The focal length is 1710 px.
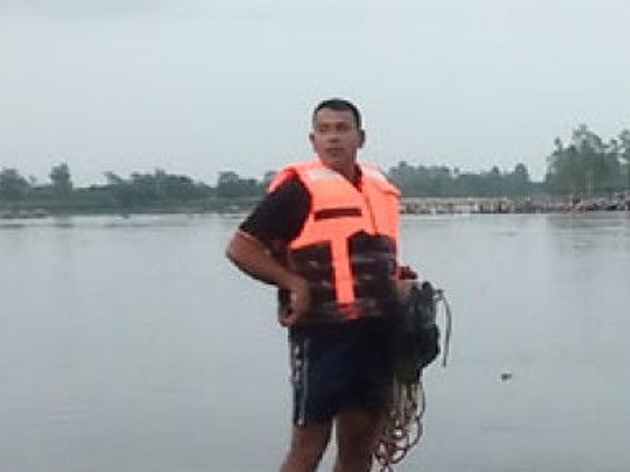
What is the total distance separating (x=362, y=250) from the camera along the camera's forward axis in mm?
5707

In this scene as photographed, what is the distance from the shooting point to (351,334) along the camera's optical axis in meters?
5.76

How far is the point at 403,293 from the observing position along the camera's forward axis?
5.74 m

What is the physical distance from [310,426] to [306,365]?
203 millimetres

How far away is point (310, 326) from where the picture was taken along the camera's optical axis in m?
5.73

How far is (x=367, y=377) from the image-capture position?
5.78m

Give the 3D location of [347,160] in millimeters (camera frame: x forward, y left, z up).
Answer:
(5826, -114, 255)

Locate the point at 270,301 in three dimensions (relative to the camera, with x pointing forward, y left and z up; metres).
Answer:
(36.39, 0.91, -1.39)

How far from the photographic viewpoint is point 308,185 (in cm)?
572

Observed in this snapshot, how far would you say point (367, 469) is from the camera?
236 inches

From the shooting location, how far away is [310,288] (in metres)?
5.68

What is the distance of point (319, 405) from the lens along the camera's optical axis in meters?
5.72

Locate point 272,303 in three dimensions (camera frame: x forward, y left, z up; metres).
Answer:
(34.58, 0.83, -1.35)
